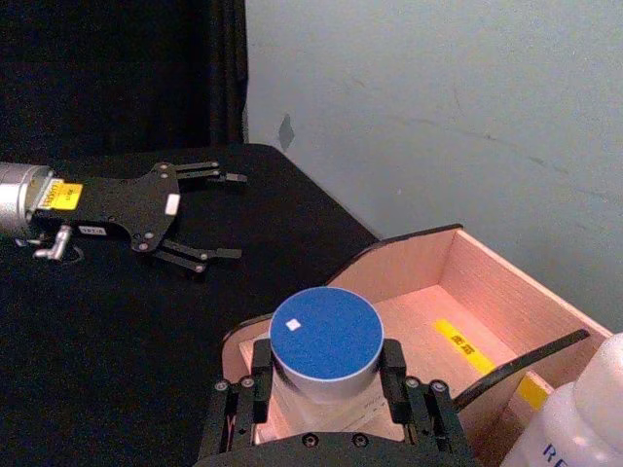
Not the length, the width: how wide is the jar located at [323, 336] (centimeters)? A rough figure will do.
approx. 4 centimeters
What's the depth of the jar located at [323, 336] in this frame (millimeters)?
approx. 153 millimeters
